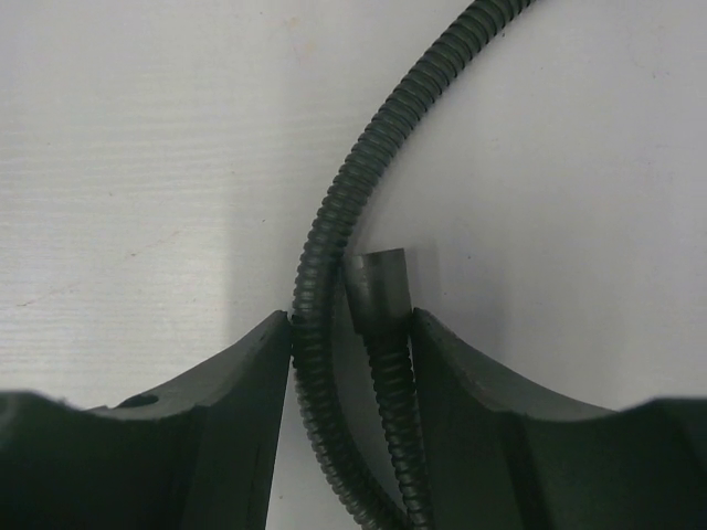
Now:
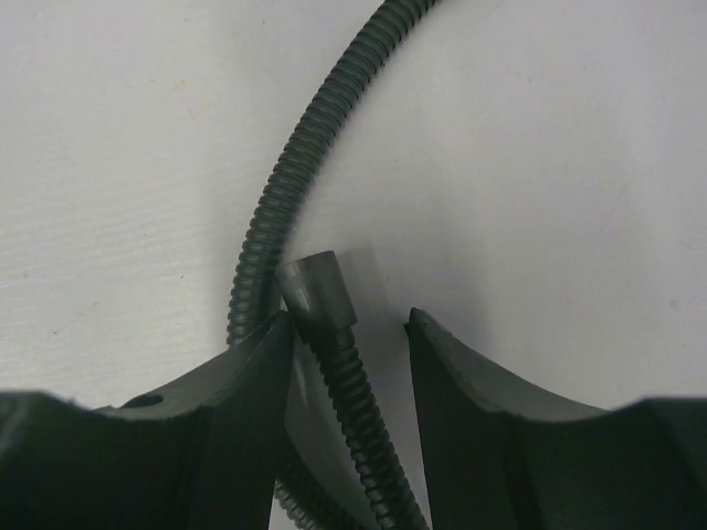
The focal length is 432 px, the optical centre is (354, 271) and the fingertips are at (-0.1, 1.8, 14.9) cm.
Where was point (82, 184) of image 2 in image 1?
[177, 110]
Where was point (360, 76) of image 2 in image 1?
[447, 70]
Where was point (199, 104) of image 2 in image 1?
[304, 47]
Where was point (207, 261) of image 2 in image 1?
[291, 209]
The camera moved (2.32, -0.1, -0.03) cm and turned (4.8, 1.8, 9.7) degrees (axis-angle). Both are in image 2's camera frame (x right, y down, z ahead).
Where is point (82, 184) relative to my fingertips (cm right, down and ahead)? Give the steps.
Match in image 1: (177, 110)
Lens distortion: small
Without the rotation = (177, 110) rotated by (-4.8, -1.8, -9.7) degrees = (144, 180)
Shift in x = 144 - 82 = 62 px
Pixels from centre = 144 - 354 = -210 px
Depth = (focal length * move right - pixels from centre * move ahead) / shift = (432 * 2.32 - (-210) * (-0.03)) / 62 = (1002.24 - 6.3) / 62 = 995.94 / 62 = 16.1 cm
Right of the camera = (x - centre x) * depth / focal length = (82 - 354) * 16.1 / 432 = -10.1 cm
Down from the camera = (y - centre y) * depth / focal length = (184 - 271) * 16.1 / 432 = -3.2 cm
Offset = (right, down, depth) - fingertips = (-10.1, -3.2, 16.1) - (-0.1, 1.8, 14.9) = (-10.0, -5.0, 1.2) cm
Would the fingertips close on that exact spot? no
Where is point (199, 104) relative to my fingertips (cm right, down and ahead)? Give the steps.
Match in image 1: (304, 47)
Lens distortion: small
Without the rotation = (304, 47) rotated by (-4.8, -1.8, -9.7) degrees = (259, 102)
Shift in x = 259 - 199 = 60 px
Pixels from centre = 259 - 354 = -95 px
Depth = (focal length * move right - pixels from centre * move ahead) / shift = (432 * 2.32 - (-95) * (-0.03)) / 60 = (1002.24 - 2.85) / 60 = 999.39 / 60 = 16.7 cm
Right of the camera = (x - centre x) * depth / focal length = (199 - 354) * 16.7 / 432 = -6.0 cm
Down from the camera = (y - centre y) * depth / focal length = (104 - 271) * 16.7 / 432 = -6.5 cm
Offset = (right, down, depth) - fingertips = (-6.0, -6.5, 16.7) - (-0.1, 1.8, 14.9) = (-5.9, -8.3, 1.8) cm
Would the fingertips close on that exact spot? no
